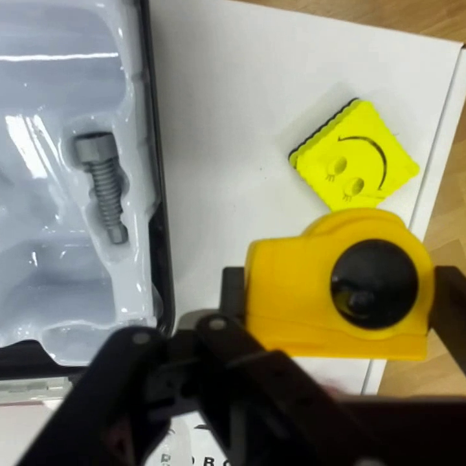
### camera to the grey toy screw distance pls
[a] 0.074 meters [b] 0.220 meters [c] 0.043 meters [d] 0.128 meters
[b]

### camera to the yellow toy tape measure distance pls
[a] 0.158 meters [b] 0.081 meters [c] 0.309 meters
[a]

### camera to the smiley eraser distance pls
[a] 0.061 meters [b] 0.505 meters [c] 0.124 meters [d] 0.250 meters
[d]

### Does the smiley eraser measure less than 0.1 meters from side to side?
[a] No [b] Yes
[b]

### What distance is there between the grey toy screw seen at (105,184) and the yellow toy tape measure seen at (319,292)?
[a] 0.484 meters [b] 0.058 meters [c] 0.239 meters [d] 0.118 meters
[d]

